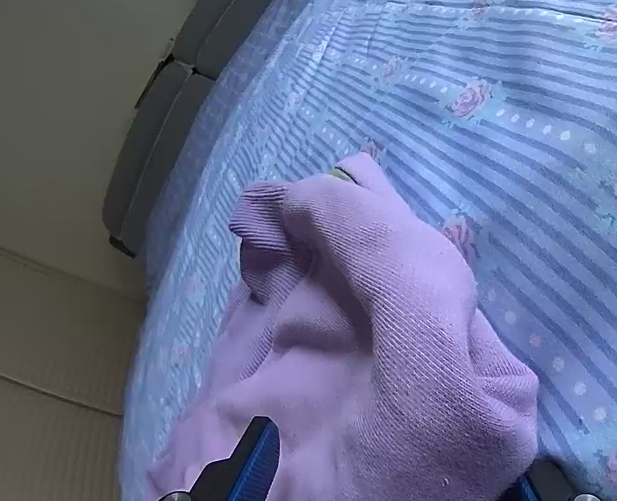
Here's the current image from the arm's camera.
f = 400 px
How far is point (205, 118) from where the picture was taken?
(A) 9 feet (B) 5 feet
B

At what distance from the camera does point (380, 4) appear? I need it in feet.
1 foot

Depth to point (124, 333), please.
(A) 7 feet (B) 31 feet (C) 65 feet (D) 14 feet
A

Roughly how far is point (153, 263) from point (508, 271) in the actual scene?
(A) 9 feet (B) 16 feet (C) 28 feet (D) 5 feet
D

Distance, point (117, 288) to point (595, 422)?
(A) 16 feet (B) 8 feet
B

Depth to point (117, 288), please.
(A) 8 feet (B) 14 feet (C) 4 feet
A

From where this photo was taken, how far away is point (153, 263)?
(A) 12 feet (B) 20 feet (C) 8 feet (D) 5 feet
D

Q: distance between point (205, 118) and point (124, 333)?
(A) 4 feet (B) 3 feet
A

